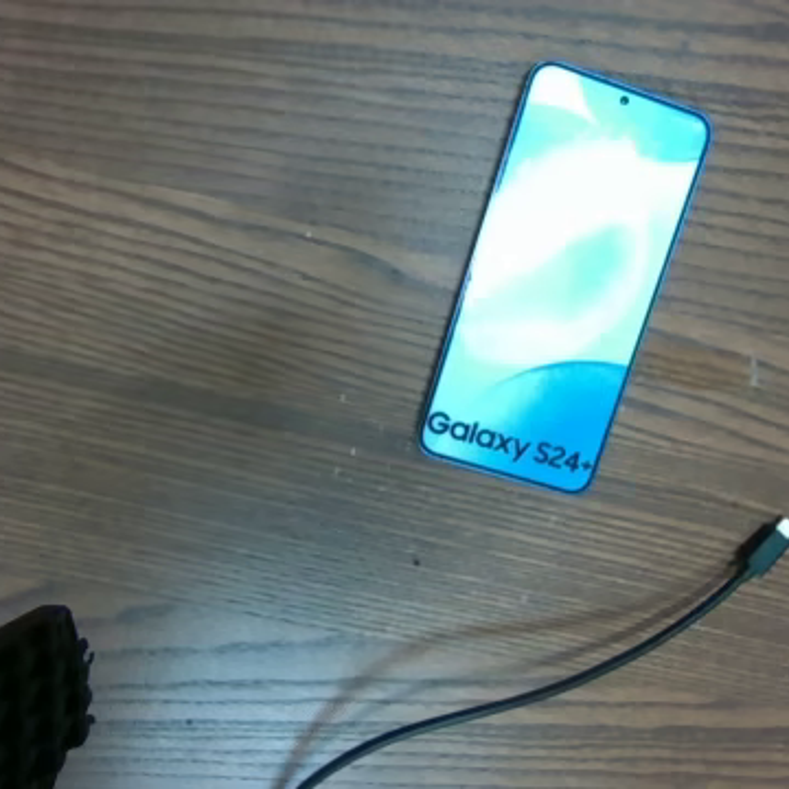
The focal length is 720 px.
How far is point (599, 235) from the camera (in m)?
0.276
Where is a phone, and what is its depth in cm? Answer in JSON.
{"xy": [608, 143], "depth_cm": 27.0}
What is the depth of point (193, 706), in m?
0.303
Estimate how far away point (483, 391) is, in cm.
28.4
